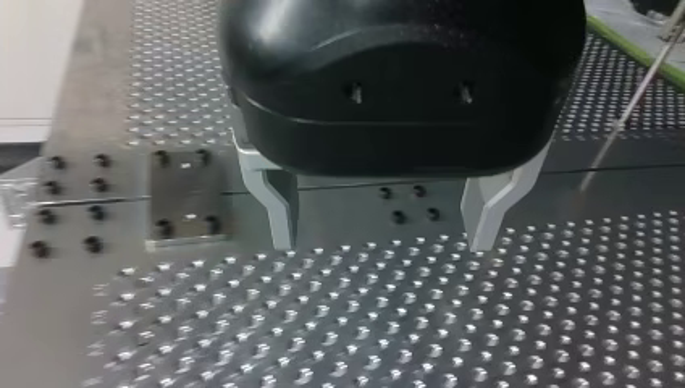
Input: How far does the camera sit from the bolted metal plate at column 186, row 194 in cm? Digits only.
Output: 35.5
Input: Depth-wise, the point at column 348, row 241 or the point at column 120, row 21: which comes first?
Output: point at column 348, row 241
Input: Estimate depth: the point at column 296, row 257. Measure in cm. Digits only.
Output: 33.2
Input: Which is nearer to the camera, would you say: the point at column 663, row 303 or the point at column 598, row 175?
Output: point at column 663, row 303
Input: Find the depth of the point at column 338, row 327. Measure in cm. Digits only.
Output: 29.5
